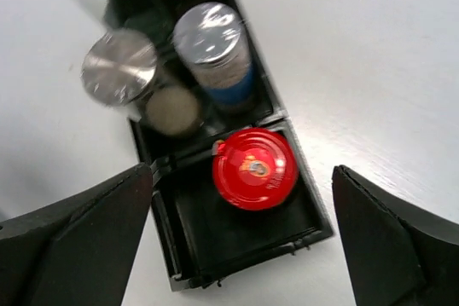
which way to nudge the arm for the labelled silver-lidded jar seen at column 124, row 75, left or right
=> left
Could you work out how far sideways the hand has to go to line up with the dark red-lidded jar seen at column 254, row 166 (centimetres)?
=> right 0.5
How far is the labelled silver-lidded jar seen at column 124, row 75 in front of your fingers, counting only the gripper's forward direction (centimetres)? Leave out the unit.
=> 13.5
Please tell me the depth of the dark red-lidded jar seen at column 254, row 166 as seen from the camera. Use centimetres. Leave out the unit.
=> 26.2
